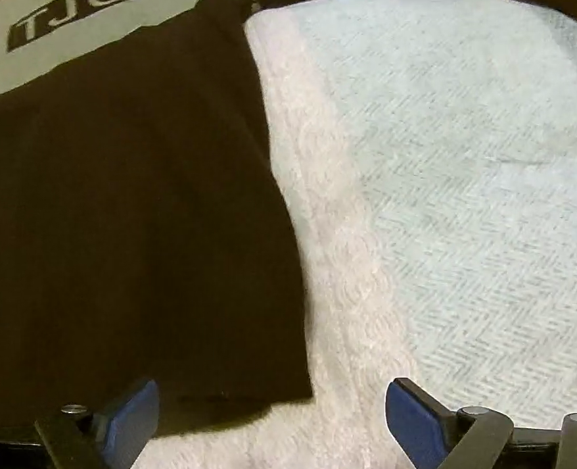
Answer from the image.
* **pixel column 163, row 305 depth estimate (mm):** 278
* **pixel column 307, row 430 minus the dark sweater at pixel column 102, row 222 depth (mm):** -70
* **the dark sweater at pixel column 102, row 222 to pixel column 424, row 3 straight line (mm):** 315
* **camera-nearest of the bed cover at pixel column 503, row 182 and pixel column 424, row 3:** bed cover at pixel column 503, row 182
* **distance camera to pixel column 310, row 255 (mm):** 285
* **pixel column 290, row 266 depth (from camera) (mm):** 280
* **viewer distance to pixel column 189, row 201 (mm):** 308
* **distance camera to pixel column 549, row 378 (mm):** 231
